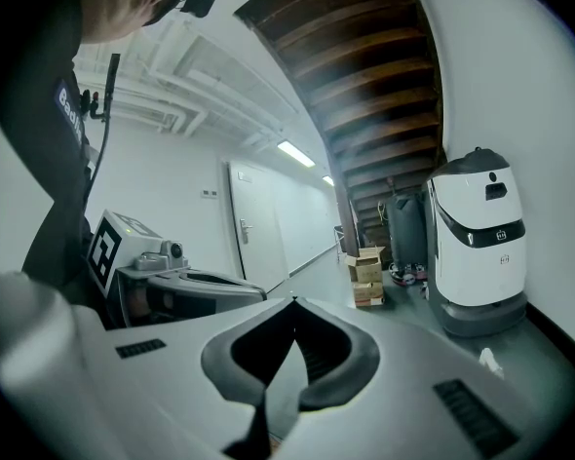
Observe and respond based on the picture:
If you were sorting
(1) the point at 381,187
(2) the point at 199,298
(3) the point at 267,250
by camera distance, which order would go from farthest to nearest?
(3) the point at 267,250, (1) the point at 381,187, (2) the point at 199,298

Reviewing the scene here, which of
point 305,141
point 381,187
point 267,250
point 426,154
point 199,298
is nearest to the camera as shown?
point 199,298

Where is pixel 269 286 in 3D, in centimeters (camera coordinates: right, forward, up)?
(-28.9, 223.5, -88.3)

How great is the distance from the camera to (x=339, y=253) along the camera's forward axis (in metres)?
3.715

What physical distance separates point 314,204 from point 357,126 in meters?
3.011

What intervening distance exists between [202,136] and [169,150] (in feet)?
1.773

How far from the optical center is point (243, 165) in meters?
2.149

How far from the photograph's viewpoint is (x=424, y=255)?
1.261 metres

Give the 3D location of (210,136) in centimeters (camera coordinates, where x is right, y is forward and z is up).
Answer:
(-111.3, 176.6, 132.0)

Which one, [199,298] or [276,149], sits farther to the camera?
[276,149]

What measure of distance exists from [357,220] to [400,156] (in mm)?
1426

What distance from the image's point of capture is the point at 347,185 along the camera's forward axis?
186.7cm

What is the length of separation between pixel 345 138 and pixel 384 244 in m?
2.219

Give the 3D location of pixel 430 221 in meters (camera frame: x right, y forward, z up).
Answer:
(1.089, 0.837, 0.057)

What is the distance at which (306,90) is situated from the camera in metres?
1.046

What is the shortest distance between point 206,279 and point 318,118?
159.7 cm

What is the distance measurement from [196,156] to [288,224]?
2.010 meters

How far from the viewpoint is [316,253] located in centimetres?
382.2

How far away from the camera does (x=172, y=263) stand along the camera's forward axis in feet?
0.488

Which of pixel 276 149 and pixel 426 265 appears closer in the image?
pixel 426 265

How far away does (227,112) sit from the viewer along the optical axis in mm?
1557

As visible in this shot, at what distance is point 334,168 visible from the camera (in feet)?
5.565
